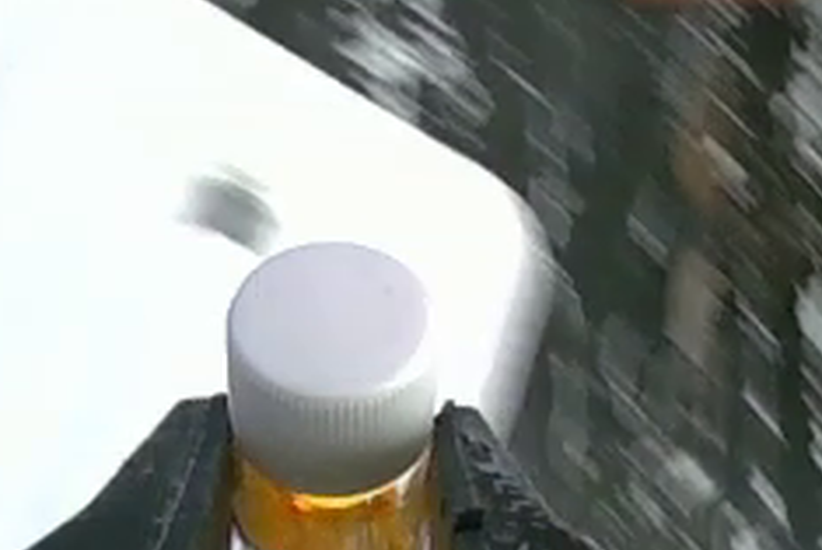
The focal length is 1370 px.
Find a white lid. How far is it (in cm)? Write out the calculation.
Location: (334, 380)
Edge pixels: (334, 243), (334, 495)
Size in pixels = 495 - 243 = 252 px
True size ≈ 2.4 cm
Distance from the camera = focal length × true size / size in pixels = 1370 × 2.4 / 252 = 13.0 cm
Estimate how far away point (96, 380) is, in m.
0.42
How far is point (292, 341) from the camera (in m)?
0.13
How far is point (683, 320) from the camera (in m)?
0.54
